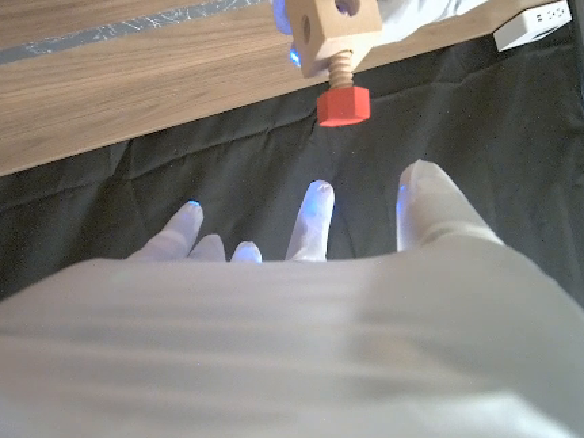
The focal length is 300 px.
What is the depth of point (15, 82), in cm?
31.0
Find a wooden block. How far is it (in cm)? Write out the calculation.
Location: (336, 23)
Endpoints: (293, 29), (378, 11)
Apparent size = √((378 − 293)² + (29 − 11)²) = 87 px
True size ≈ 3.9 cm
Distance = focal length × true size ÷ apparent size = 300 × 3.9 ÷ 87 = 13.4 cm
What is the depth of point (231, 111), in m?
0.578
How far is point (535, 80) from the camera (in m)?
0.776
